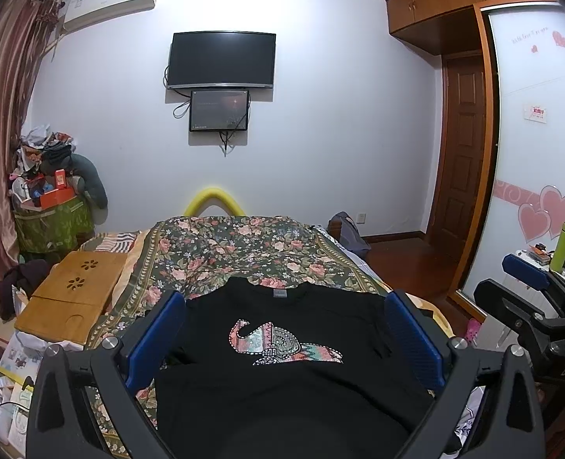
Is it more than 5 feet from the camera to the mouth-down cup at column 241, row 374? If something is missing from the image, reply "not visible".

not visible

